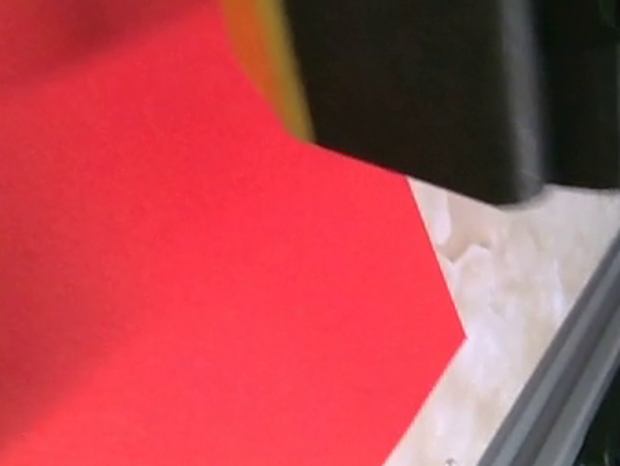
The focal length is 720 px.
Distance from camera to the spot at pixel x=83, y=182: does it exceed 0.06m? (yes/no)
Yes

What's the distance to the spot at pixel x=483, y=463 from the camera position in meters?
0.270m

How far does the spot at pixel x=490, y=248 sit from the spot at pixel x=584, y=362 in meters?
0.103m

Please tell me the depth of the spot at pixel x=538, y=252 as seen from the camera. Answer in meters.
0.305m

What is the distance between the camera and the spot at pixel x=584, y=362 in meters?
0.338m

